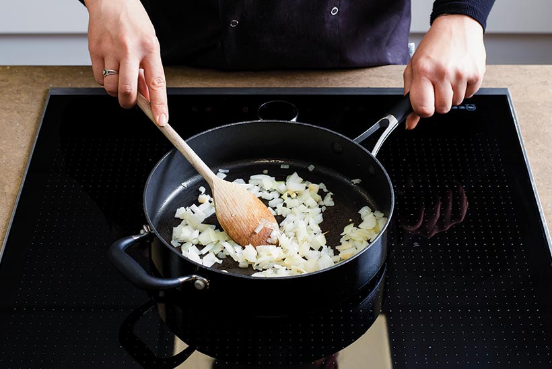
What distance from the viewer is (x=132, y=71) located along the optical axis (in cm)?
94

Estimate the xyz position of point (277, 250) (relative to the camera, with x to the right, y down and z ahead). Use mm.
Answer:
(2, 92, 877)

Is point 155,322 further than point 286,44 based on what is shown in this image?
No

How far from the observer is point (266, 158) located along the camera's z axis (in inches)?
42.4

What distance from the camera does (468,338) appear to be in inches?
31.7

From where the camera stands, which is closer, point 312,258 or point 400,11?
point 312,258

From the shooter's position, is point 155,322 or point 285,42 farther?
point 285,42

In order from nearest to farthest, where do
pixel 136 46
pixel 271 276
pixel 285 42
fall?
pixel 271 276 < pixel 136 46 < pixel 285 42

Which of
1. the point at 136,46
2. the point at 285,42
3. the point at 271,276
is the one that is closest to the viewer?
the point at 271,276

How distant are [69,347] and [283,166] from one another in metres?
0.45

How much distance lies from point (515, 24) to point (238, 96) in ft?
3.93

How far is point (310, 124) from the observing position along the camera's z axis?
3.59 ft

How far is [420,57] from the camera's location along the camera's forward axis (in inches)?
40.3

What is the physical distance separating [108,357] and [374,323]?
0.35 m

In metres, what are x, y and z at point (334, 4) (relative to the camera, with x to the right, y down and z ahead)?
(0.11, -0.33, 1.17)

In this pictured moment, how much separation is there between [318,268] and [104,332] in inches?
11.6

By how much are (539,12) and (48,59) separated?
5.06 ft

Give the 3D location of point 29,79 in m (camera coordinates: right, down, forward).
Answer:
(-0.48, -0.20, 1.23)

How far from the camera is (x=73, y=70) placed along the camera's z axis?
1.25m

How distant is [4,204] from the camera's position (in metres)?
1.00

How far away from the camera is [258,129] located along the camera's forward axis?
3.41 ft

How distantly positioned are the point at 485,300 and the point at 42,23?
157 cm

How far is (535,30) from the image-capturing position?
6.51 feet
